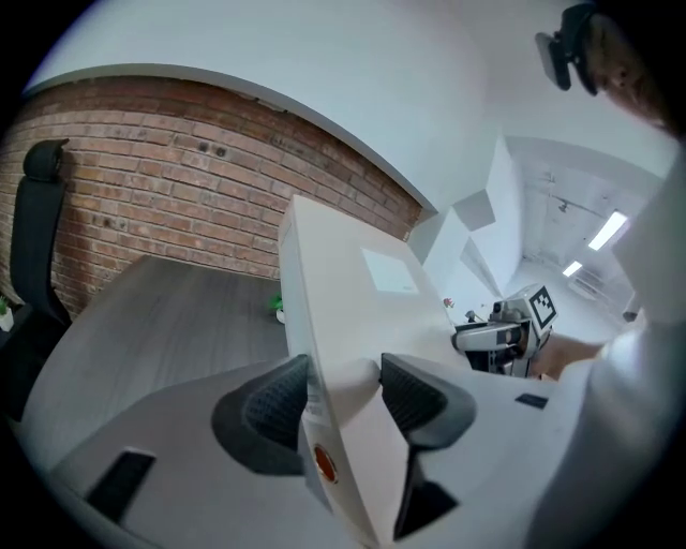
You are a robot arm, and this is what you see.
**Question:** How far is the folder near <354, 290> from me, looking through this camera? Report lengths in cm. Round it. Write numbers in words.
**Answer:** Twelve centimetres

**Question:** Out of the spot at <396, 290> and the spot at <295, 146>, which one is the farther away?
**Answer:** The spot at <295, 146>

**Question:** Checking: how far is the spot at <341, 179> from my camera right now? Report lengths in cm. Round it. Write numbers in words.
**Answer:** Sixty-six centimetres

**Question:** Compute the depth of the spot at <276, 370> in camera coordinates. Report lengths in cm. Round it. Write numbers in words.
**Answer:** Seven centimetres

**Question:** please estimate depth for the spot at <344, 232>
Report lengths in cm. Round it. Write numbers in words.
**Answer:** Fifteen centimetres

